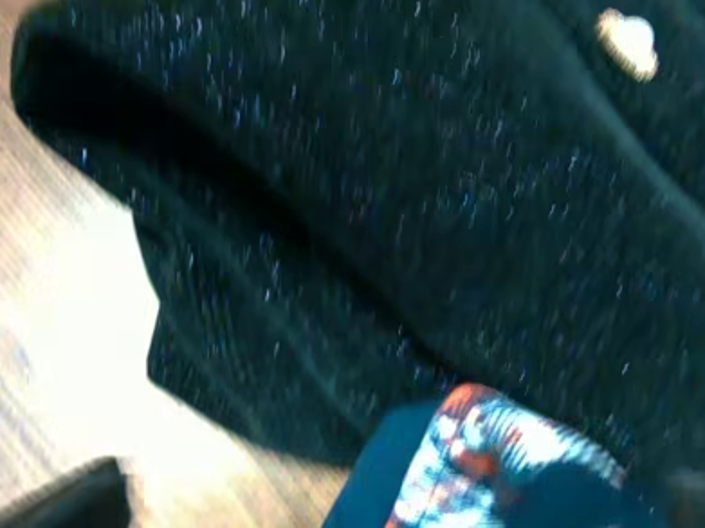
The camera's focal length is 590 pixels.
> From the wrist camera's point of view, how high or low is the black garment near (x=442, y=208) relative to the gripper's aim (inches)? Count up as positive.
+0.9
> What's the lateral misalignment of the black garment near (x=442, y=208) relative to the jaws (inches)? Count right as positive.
+0.4
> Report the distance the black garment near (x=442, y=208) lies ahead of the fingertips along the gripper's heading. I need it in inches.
2.8
